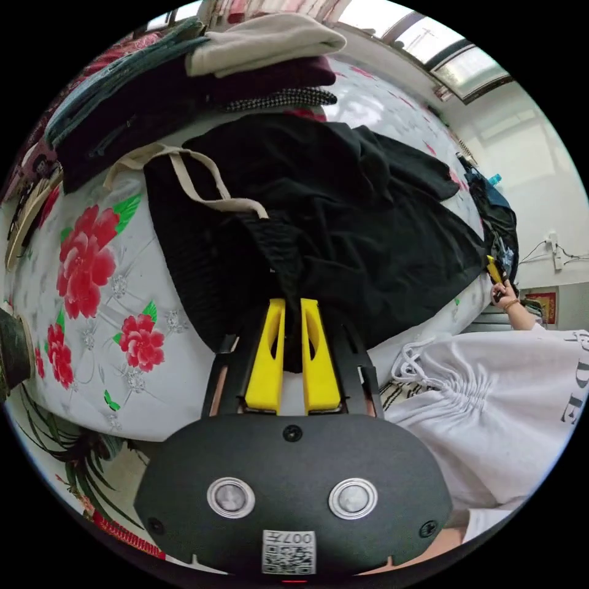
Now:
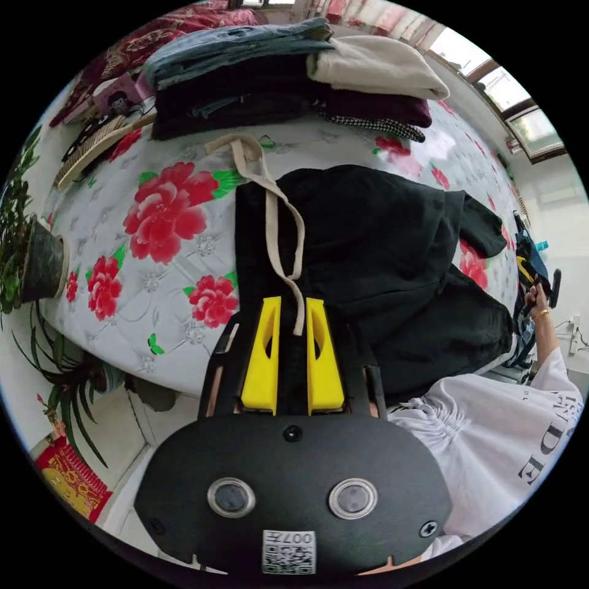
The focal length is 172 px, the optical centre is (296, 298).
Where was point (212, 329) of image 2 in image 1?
[148, 372]
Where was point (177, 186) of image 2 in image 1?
[87, 234]
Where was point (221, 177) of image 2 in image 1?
[120, 208]
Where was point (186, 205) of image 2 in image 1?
[96, 250]
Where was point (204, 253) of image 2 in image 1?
[119, 294]
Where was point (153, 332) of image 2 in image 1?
[105, 389]
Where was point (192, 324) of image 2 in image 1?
[131, 372]
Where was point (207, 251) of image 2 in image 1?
[122, 291]
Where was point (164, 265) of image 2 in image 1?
[93, 319]
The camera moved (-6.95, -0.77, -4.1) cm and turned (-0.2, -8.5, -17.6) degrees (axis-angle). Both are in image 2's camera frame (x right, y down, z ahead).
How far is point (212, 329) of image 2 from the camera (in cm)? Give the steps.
Same point in image 1: (148, 372)
Lens distortion: too large to triangulate
Estimated depth ≈ 24.2 cm
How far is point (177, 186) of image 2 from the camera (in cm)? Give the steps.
Same point in image 1: (87, 234)
Lens distortion: too large to triangulate
Estimated depth ≈ 23.2 cm
